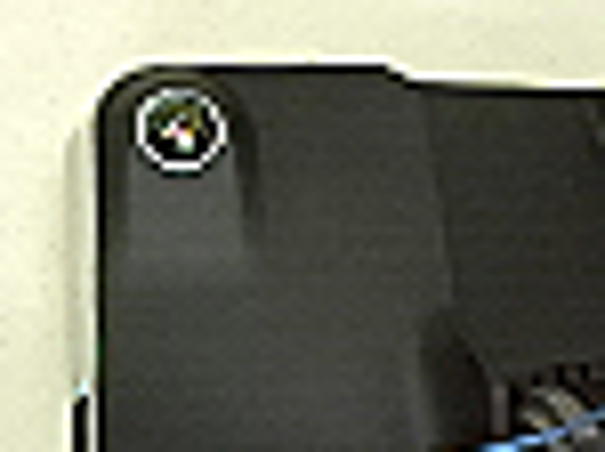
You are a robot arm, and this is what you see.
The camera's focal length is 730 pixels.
closer to viewer the surface at (383, 302) vs the surface at (600, 262): surface at (383, 302)
camera range to the surface at (181, 181) (mm): 472
distance from the surface at (149, 197) to the surface at (165, 221) (mm): 18
the surface at (141, 359) depth from viewpoint (mm): 439
depth of the surface at (165, 221) (mm): 464
depth to the surface at (326, 181) (mm): 488
the surface at (149, 197) distance to camera (mm): 466
3D distance between the surface at (326, 181) and the surface at (141, 359) (mm): 158
